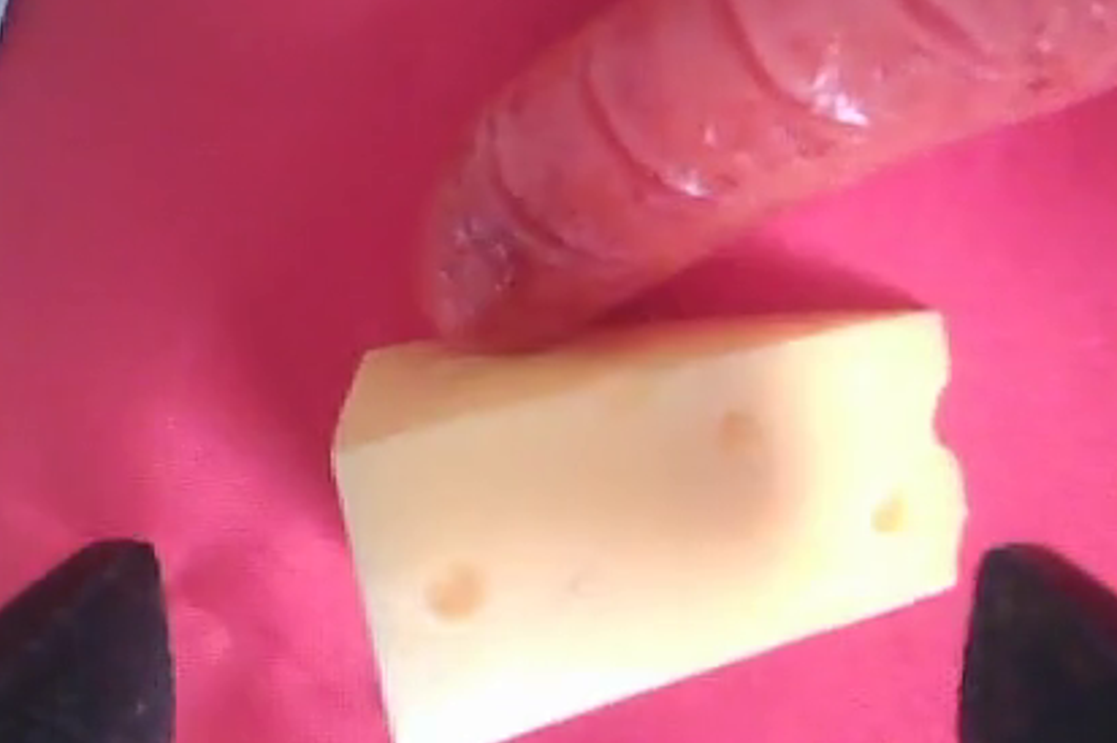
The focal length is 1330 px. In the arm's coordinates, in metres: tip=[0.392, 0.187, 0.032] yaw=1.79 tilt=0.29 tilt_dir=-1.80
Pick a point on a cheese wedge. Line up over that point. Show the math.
Cheese wedge: at (652, 524)
Spot straight below the gripper: (609, 581)
Gap right in the image ≈ 0.003 m
Gap up in the image ≈ 0.004 m
Image right, in the arm's axes = (cos(yaw), sin(yaw)) = (cos(1.79), sin(1.79)) = (-0.217, 0.976)
Image up, in the arm's axes = (-sin(yaw), cos(yaw)) = (-0.976, -0.217)
Move = gap right · image right + gap up · image up = 0.003 · (-0.217, 0.976) + 0.004 · (-0.976, -0.217) = (-0.005, 0.002) m
New position = tip + move = (0.392, 0.187) + (-0.005, 0.002) = (0.387, 0.189) m
Distance to move = √((-0.005)² + 0.002²) = 0.005 m
Lined up to begin with (within 0.02 m)? 0.005 < 0.02, so yes
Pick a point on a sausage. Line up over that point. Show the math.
Sausage: at (890, 36)
Spot straight below the gripper: (609, 581)
Gap right in the image ≈ 0.023 m
Gap up in the image ≈ 0.053 m
Image right, in the arm's axes = (cos(yaw), sin(yaw)) = (cos(1.79), sin(1.79)) = (-0.217, 0.976)
Image up, in the arm's axes = (-sin(yaw), cos(yaw)) = (-0.976, -0.217)
Move = gap right · image right + gap up · image up = 0.023 · (-0.217, 0.976) + 0.053 · (-0.976, -0.217) = (-0.057, 0.011) m
New position = tip + move = (0.392, 0.187) + (-0.057, 0.011) = (0.335, 0.198) m
Distance to move = √((-0.057)² + 0.011²) = 0.058 m
Lined up to begin with (within 0.02 m)? 0.058 ≥ 0.02, so no
